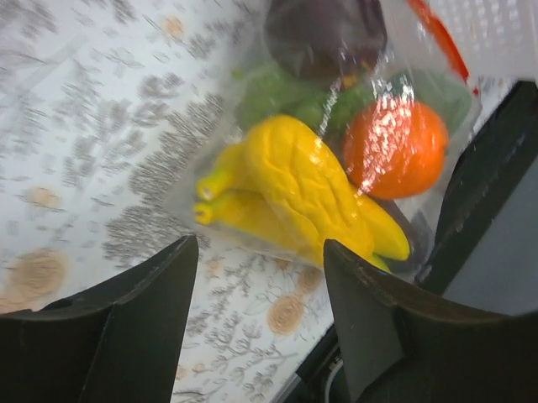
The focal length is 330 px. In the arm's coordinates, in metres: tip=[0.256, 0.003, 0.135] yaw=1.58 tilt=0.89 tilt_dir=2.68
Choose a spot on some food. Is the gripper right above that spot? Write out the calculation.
Food: at (397, 138)
Going straight down, the gripper lands at: (185, 212)
Error right in the image ≈ 0.111 m
Error up in the image ≈ 0.053 m
Image right, in the arm's axes = (cos(yaw), sin(yaw)) = (cos(1.58), sin(1.58)) = (-0.009, 1.000)
Image up, in the arm's axes = (-sin(yaw), cos(yaw)) = (-1.000, -0.009)
Move = error right * image right + error up * image up = 0.111 * (-0.009, 1.000) + 0.053 * (-1.000, -0.009) = (-0.054, 0.111) m
Target = tip + move = (0.256, 0.003) + (-0.054, 0.111) = (0.202, 0.114) m
Distance to move = sqrt((-0.054)^2 + 0.111^2) = 0.123 m
Lined up (within 0.02 m)? 0.123 >= 0.02, so no
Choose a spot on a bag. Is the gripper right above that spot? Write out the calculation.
Bag: at (337, 143)
Going straight down, the gripper lands at: (185, 212)
Error right in the image ≈ 0.073 m
Error up in the image ≈ 0.050 m
Image right, in the arm's axes = (cos(yaw), sin(yaw)) = (cos(1.58), sin(1.58)) = (-0.009, 1.000)
Image up, in the arm's axes = (-sin(yaw), cos(yaw)) = (-1.000, -0.009)
Move = error right * image right + error up * image up = 0.073 * (-0.009, 1.000) + 0.050 * (-1.000, -0.009) = (-0.051, 0.073) m
Target = tip + move = (0.256, 0.003) + (-0.051, 0.073) = (0.205, 0.076) m
Distance to move = sqrt((-0.051)^2 + 0.073^2) = 0.089 m
Lined up (within 0.02 m)? 0.089 >= 0.02, so no
